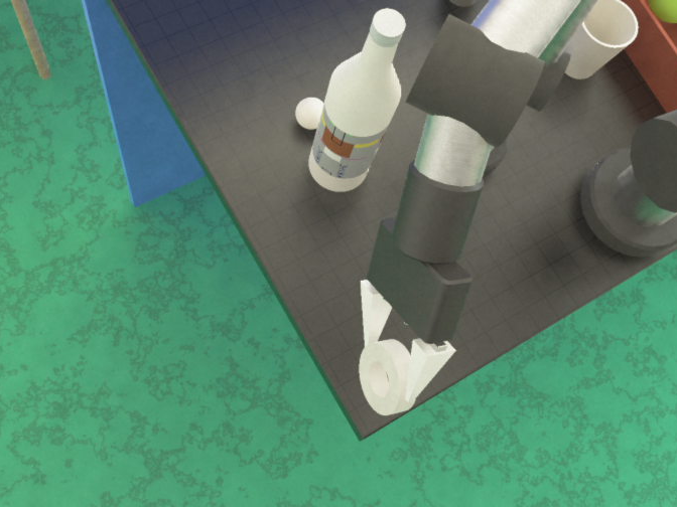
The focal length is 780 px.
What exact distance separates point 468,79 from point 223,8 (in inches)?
23.98

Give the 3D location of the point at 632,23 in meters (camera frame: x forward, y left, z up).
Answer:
(1.021, -0.385, 0.302)

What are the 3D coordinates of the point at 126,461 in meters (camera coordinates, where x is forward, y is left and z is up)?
(1.687, 0.460, -0.451)

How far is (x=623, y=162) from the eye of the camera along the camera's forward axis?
1.015 metres

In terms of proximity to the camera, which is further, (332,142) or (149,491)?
(149,491)

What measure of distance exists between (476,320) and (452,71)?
1.590ft

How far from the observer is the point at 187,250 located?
1860 mm

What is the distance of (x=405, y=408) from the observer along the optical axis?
675mm

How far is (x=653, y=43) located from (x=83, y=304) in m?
1.306

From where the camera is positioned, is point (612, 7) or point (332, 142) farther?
point (612, 7)

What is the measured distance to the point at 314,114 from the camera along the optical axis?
96.5cm

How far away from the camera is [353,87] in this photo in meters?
0.780

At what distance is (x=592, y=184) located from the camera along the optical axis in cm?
99.9

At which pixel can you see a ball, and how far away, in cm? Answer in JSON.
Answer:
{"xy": [309, 113], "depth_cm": 96.5}

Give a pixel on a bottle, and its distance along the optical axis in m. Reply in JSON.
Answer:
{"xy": [358, 108], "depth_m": 0.793}

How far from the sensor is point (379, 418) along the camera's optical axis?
0.892 meters

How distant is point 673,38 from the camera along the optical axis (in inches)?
44.69

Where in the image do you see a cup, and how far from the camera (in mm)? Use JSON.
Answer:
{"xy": [605, 28], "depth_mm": 1061}

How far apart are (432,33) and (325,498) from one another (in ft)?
3.543
